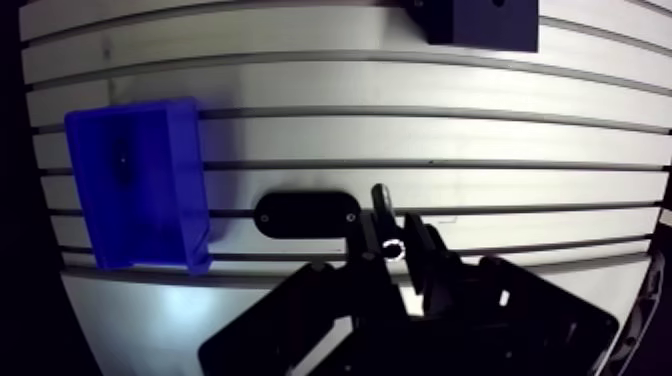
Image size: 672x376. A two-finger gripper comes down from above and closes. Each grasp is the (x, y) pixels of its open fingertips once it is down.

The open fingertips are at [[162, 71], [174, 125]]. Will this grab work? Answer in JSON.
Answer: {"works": false, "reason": "off_balance"}

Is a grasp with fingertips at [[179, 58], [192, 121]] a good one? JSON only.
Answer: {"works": false, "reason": "finger_hits_object"}

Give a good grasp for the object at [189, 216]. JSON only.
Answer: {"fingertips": [[125, 79], [133, 131]]}

